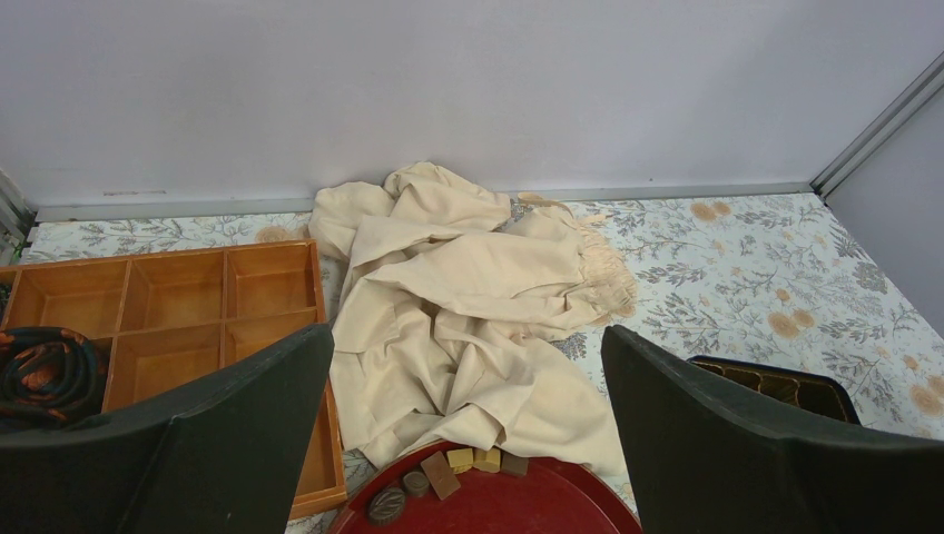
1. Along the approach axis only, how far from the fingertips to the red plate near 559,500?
37 mm
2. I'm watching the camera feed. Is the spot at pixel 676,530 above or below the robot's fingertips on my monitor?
Below
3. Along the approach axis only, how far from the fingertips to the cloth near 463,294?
212 mm
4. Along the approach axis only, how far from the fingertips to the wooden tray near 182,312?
193 mm
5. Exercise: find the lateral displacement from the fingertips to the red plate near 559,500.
78 mm right
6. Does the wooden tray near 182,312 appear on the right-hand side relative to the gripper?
No
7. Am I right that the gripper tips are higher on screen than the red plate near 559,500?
Yes
